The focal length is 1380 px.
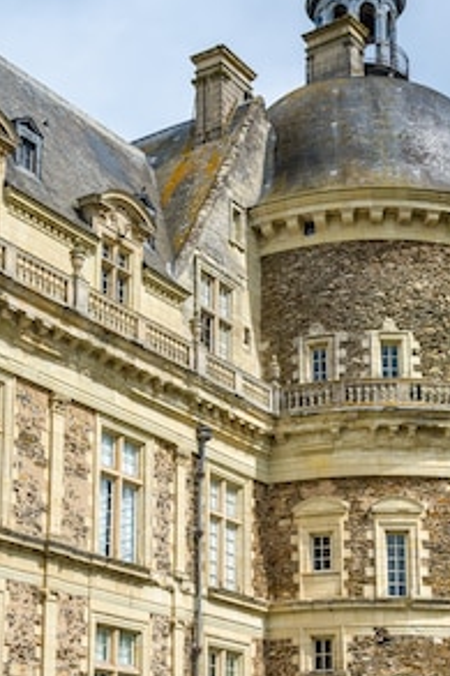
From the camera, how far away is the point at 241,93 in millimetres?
31895

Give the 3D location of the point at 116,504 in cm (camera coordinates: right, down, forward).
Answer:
(-179, 273, 2260)

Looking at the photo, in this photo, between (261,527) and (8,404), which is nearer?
(8,404)

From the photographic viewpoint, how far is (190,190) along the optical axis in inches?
1152

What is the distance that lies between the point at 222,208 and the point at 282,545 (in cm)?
706

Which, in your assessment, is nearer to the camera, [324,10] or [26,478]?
[26,478]

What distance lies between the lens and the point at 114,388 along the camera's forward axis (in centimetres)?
2291

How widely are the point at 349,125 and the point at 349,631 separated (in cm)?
1105

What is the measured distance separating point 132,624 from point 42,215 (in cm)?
692

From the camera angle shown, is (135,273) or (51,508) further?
(135,273)

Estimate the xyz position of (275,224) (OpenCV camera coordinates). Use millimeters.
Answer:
(1067, -2368, 29234)

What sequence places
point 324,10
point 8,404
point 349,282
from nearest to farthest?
point 8,404 < point 349,282 < point 324,10

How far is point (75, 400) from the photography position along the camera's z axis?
21876 millimetres

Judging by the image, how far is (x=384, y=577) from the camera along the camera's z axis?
26.0m

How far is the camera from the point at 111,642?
21.8 meters

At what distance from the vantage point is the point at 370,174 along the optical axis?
2893cm

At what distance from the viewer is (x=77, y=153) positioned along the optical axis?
89.4 ft

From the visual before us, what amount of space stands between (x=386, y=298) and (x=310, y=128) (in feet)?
15.6

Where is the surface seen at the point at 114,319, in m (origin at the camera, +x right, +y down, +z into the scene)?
(-1.85, -0.31, 23.14)

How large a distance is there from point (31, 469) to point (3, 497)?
2.70 feet

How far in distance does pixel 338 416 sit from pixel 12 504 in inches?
338

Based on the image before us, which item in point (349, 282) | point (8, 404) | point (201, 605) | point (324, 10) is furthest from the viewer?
point (324, 10)

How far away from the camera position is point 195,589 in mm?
24060
